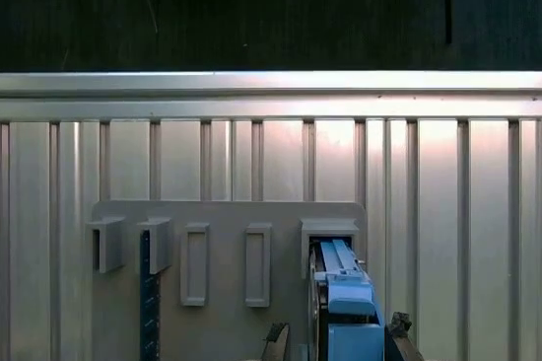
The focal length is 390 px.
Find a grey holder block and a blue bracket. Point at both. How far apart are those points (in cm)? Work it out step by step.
Grey holder block: pixel (257, 233), depth ≈ 28.4 cm
Blue bracket: pixel (356, 342), depth ≈ 14.2 cm
Gap in the image plane ≈ 5.9 cm
Depth gap = 28.4 − 14.2 = 14.2 cm
Distance = √(gap in the image plane² + depth gap²) = √(5.9² + 14.2²) = 15.4 cm
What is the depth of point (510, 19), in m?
1.14
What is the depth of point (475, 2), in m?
1.14
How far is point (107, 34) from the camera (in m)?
1.13
